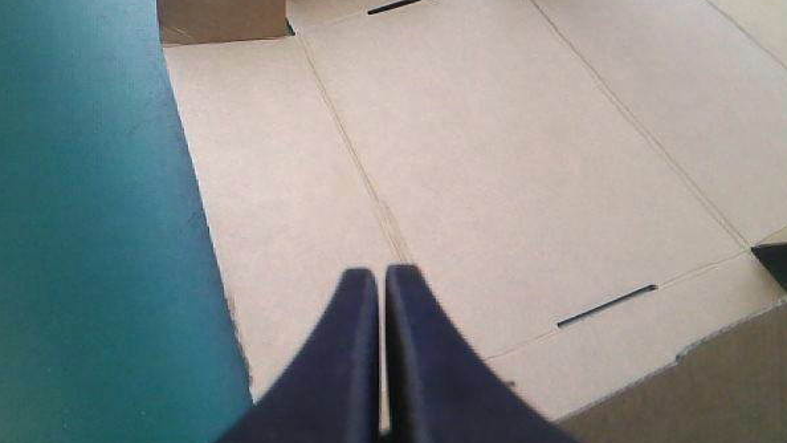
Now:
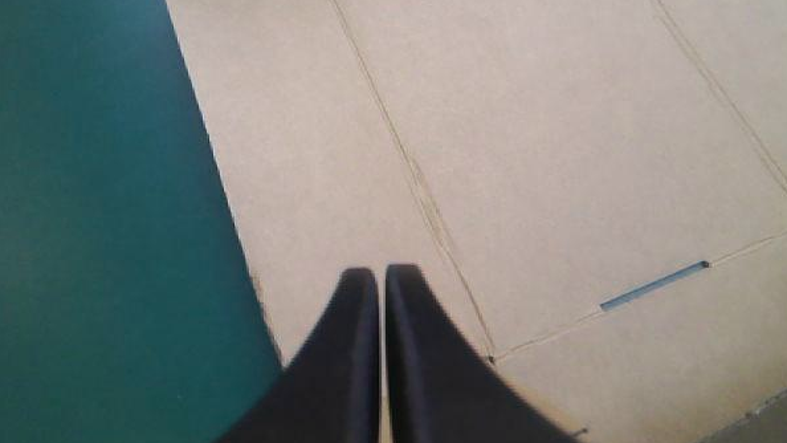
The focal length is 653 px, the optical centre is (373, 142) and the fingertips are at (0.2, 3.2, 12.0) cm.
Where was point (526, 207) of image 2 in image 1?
[487, 240]
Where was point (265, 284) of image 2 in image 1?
[240, 305]
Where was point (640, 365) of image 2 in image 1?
[597, 376]
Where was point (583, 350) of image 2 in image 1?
[541, 364]
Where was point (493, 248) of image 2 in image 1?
[456, 275]
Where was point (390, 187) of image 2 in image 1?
[361, 224]
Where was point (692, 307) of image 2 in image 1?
[643, 324]
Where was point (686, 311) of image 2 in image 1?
[638, 327]
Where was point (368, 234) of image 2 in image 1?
[339, 263]
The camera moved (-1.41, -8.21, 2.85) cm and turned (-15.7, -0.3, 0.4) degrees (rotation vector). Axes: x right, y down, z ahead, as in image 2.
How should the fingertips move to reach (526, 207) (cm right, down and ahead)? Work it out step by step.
In image 1: (487, 240)
Lens distortion: small
Without the rotation = (487, 240) rotated by (15.7, 0.3, -0.4) degrees = (490, 59)
Parallax in y = 59 - 207 = -148 px
Pixels from centre = 59 - 142 = -83 px
Depth = (focal length * move down - pixels from centre * move ahead) / parallax = (653 * (-8.21) - (-83) * 2.85) / (-148) = (-5361.13 - (-236.55)) / (-148) = -5124.58 / (-148) = 34.6 cm
Right of the camera = (x - centre x) * depth / focal length = (526 - 373) * 34.6 / 653 = 8.1 cm
Down from the camera = (y - centre y) * depth / focal length = (207 - 142) * 34.6 / 653 = 3.4 cm
From the fingertips = (right, down, depth) - fingertips = (8.1, 3.4, 34.6) - (0.2, 3.2, 12.0) = (7.9, 0.2, 22.6) cm
Is that point where the fingertips would close? no
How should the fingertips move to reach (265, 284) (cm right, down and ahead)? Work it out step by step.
In image 1: (240, 305)
Lens distortion: small
Without the rotation = (240, 305) rotated by (15.7, 0.3, -0.4) degrees = (248, 124)
Parallax in y = 124 - 284 = -160 px
Pixels from centre = 124 - 142 = -18 px
Depth = (focal length * move down - pixels from centre * move ahead) / parallax = (653 * (-8.21) - (-18) * 2.85) / (-160) = (-5361.13 - (-51.3)) / (-160) = -5309.83 / (-160) = 33.2 cm
Right of the camera = (x - centre x) * depth / focal length = (265 - 373) * 33.2 / 653 = -5.5 cm
Down from the camera = (y - centre y) * depth / focal length = (284 - 142) * 33.2 / 653 = 7.2 cm
From the fingertips = (right, down, depth) - fingertips = (-5.5, 7.2, 33.2) - (0.2, 3.2, 12.0) = (-5.7, 4.0, 21.2) cm
Is that point where the fingertips would close? no
